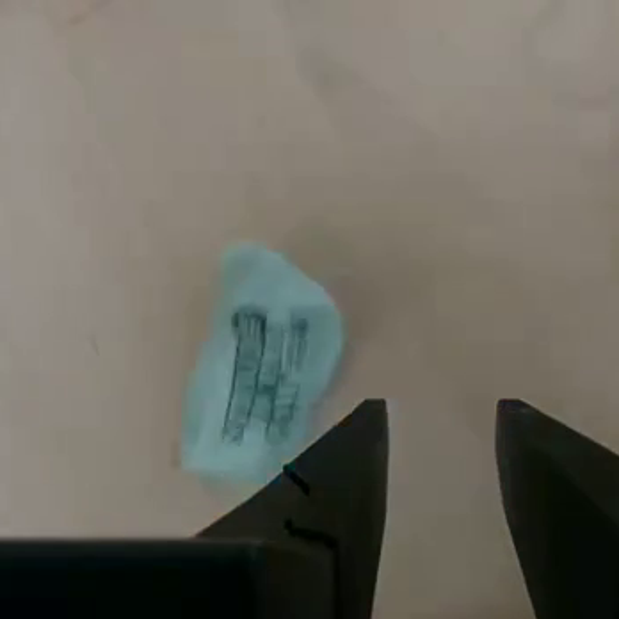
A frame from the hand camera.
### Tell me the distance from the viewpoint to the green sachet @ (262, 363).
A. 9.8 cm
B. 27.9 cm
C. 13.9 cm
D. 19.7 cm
C

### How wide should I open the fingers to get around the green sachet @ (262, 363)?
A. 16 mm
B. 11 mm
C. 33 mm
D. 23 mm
C

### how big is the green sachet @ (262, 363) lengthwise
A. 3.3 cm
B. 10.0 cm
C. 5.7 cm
C

